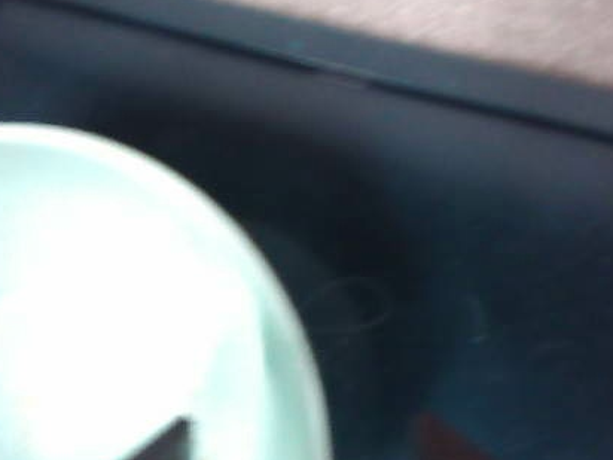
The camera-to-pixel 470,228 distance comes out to 16 cm.
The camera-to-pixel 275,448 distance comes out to 12 cm.
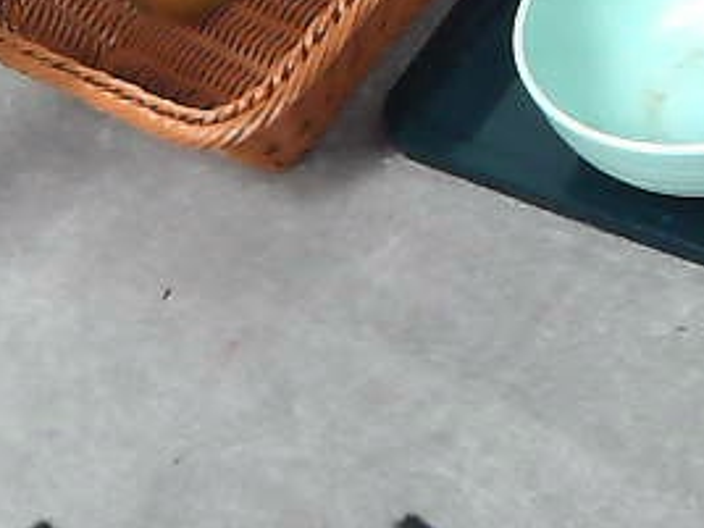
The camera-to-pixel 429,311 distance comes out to 43 cm.
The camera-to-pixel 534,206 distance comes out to 45 cm.
